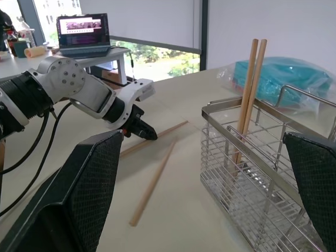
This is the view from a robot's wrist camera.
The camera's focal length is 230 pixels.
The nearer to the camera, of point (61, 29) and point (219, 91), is point (219, 91).
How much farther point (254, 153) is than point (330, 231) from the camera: 15.5 centimetres.
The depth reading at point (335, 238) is 6.8 centimetres.
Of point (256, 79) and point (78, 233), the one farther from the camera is point (256, 79).
